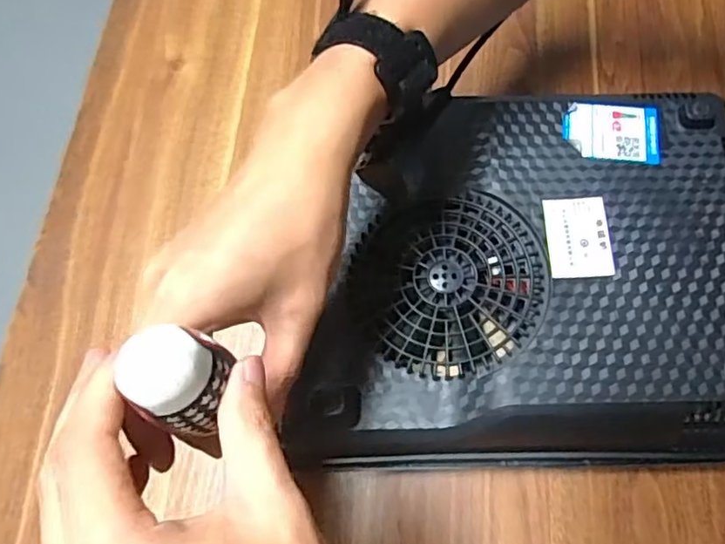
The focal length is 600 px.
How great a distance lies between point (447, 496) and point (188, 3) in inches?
18.37

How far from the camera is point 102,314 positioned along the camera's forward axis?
449 mm

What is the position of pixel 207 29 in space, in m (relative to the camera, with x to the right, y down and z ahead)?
(-0.134, -0.214, 0.541)

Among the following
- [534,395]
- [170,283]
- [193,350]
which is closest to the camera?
[193,350]

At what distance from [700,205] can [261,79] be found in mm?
356

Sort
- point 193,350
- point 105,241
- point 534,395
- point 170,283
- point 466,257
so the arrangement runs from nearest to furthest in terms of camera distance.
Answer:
point 193,350 → point 170,283 → point 534,395 → point 466,257 → point 105,241

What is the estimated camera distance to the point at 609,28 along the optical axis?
483mm

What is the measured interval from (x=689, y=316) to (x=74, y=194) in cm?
45.2

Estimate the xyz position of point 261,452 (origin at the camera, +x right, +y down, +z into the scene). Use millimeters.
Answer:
(-34, 62, 216)

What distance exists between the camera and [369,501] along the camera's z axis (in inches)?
15.06

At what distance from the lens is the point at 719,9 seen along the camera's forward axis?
1.579 feet

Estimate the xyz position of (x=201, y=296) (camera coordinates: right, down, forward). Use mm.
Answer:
(-62, 10, 246)

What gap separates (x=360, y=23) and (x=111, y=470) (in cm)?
21.2

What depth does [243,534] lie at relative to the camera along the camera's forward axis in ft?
0.637

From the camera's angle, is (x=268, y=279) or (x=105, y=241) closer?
(x=268, y=279)

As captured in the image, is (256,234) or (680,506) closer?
(256,234)

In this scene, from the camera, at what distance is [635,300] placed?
0.358 m

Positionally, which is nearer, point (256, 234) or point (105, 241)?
point (256, 234)

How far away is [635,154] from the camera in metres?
0.389

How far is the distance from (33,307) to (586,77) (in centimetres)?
46.2

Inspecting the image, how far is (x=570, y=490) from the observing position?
14.59 inches

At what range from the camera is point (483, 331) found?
0.362 metres
